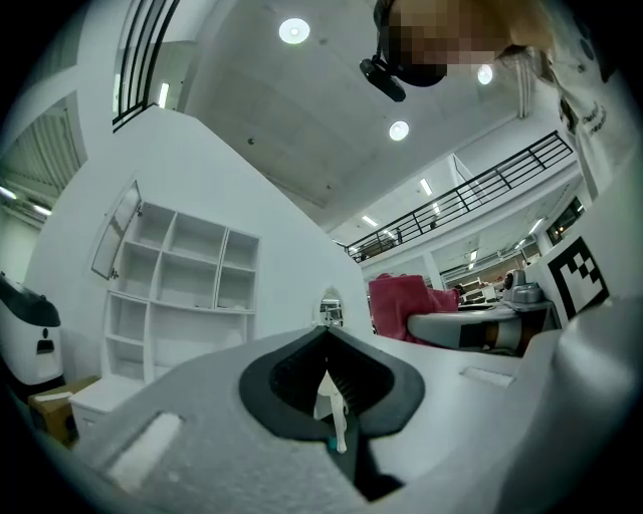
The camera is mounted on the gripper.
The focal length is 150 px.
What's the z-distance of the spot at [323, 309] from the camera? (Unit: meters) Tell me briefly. The camera sees the spot at [323, 309] at a depth of 1.669 meters.
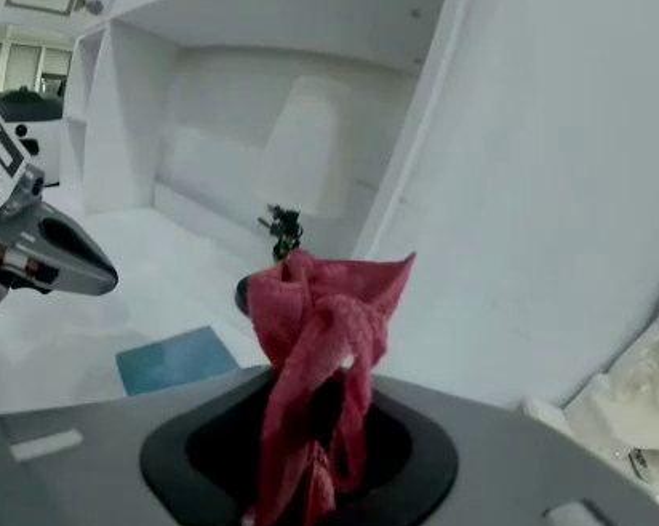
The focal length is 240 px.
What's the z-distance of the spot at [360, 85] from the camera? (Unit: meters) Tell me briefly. The camera sees the spot at [360, 85] at a depth of 0.390 meters.
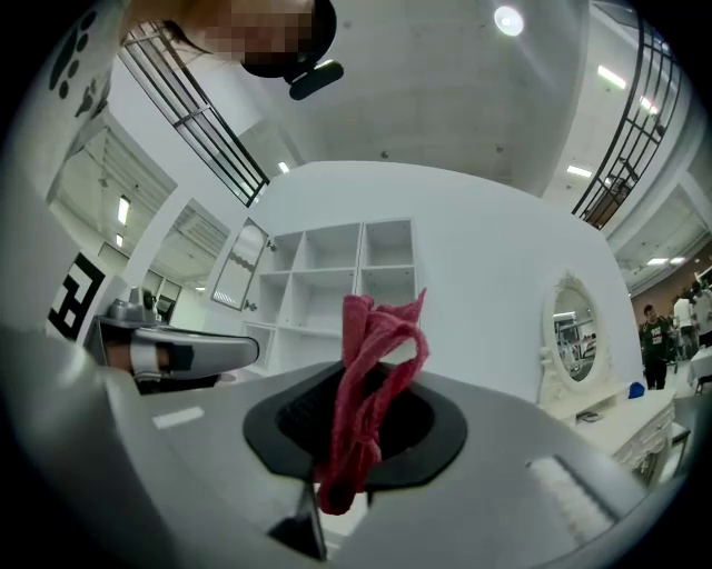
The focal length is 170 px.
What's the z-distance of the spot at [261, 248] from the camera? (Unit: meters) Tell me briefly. The camera sees the spot at [261, 248] at a depth of 1.009 meters.
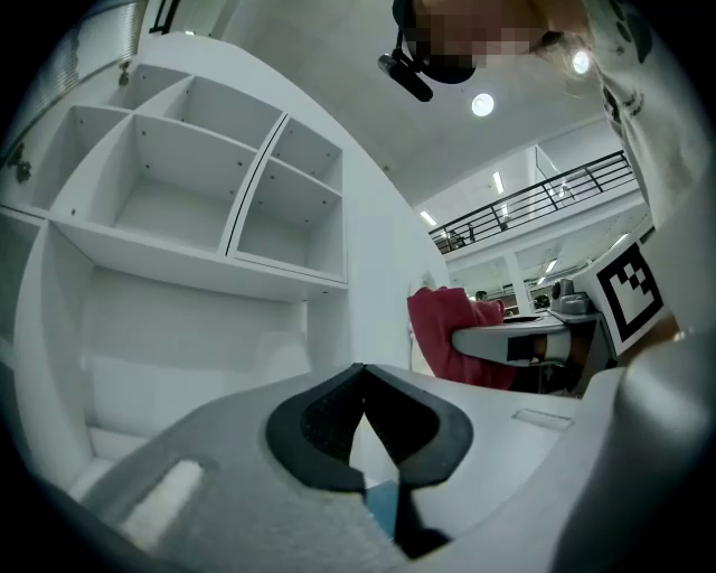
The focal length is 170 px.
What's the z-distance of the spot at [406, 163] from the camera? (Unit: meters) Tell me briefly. The camera sees the spot at [406, 163] at a depth of 4.182 meters.
